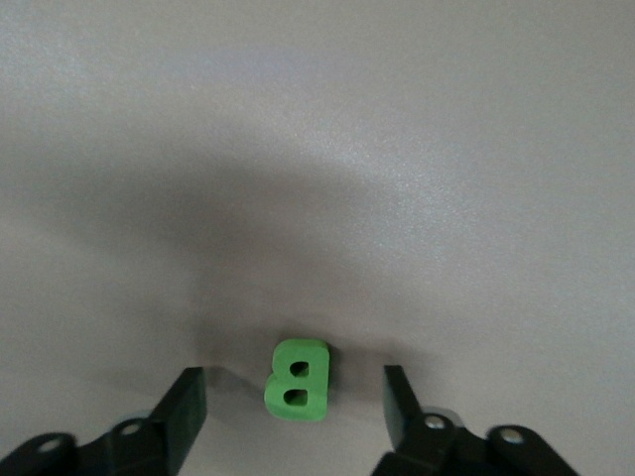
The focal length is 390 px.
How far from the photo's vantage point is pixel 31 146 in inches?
5.51

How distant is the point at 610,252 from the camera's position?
0.156 m

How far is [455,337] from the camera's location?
0.157m

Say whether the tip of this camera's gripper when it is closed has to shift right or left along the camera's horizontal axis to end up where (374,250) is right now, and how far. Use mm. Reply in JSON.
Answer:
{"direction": "right", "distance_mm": 32}

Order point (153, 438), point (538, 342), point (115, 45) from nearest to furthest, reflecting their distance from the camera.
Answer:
point (153, 438) → point (115, 45) → point (538, 342)

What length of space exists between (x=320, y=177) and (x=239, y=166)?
0.031 m

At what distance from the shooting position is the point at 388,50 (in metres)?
0.143

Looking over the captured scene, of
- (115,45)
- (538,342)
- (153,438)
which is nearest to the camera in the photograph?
(153,438)

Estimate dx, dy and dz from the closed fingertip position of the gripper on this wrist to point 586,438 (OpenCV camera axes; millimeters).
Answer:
(127, 27, 1)

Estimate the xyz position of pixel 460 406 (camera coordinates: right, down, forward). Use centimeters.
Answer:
(5.9, 7.0, 16.0)

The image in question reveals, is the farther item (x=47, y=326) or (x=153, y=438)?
(x=47, y=326)

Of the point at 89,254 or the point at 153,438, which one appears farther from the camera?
the point at 89,254

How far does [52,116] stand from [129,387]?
0.352 ft

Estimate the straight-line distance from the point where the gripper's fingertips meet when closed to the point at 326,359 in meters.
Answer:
0.026

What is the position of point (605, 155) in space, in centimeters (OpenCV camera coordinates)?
(11.4, -3.4, 15.1)

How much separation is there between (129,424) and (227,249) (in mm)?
66

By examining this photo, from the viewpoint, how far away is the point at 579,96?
0.148 m

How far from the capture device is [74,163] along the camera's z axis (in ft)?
0.464

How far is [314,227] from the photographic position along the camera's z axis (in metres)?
0.149

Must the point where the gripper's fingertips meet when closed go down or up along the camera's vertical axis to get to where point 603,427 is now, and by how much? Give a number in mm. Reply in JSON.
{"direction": "down", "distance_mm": 22}

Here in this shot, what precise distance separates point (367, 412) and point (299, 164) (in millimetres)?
105

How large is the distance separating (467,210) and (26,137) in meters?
0.168

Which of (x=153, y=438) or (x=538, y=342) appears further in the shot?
(x=538, y=342)

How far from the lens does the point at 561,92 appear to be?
14.8cm

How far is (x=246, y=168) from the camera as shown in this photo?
0.145 m

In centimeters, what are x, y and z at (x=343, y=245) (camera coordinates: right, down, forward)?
(0.9, 0.2, 15.0)

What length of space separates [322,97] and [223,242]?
0.066 meters
